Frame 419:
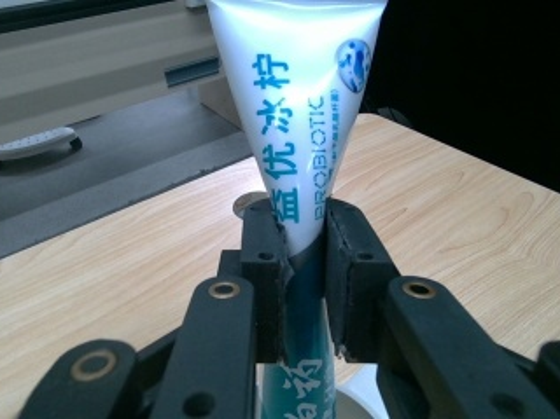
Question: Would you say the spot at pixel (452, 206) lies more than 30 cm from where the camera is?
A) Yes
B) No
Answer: A)

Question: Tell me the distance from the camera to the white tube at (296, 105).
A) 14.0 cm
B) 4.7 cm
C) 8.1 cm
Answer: C)

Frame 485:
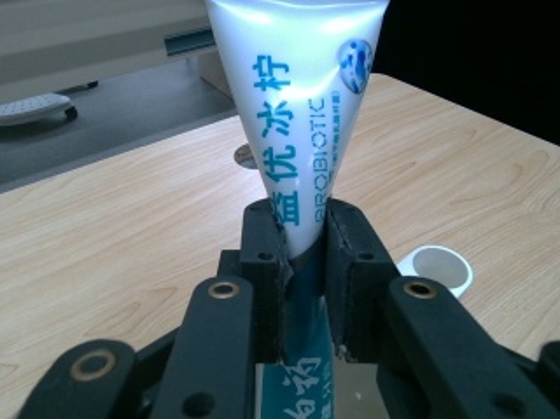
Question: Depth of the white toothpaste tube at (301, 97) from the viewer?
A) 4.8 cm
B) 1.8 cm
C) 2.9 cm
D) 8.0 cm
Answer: D)

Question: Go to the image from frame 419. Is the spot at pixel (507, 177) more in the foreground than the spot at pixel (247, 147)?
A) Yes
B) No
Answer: A)

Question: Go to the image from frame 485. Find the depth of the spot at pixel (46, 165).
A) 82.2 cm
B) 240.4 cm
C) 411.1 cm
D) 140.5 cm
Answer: D)

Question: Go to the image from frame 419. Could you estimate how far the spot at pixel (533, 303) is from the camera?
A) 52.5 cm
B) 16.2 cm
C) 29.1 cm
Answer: C)

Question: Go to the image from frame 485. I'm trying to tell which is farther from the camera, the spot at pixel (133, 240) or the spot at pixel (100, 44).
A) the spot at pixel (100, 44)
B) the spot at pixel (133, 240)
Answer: A)

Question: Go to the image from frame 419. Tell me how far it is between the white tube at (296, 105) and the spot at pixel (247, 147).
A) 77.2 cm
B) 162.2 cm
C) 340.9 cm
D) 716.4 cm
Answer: B)

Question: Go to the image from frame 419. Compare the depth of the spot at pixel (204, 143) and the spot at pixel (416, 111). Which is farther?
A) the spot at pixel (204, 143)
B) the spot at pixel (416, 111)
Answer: A)

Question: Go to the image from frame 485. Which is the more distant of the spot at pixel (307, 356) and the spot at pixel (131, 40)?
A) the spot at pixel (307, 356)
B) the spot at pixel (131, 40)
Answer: B)

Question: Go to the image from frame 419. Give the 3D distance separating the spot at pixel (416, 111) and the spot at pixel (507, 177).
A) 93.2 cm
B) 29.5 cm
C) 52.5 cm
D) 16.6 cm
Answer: A)

